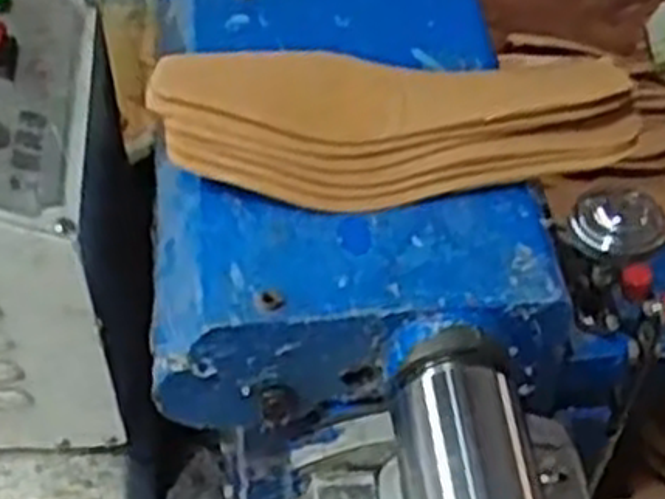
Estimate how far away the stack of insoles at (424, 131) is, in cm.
49.0
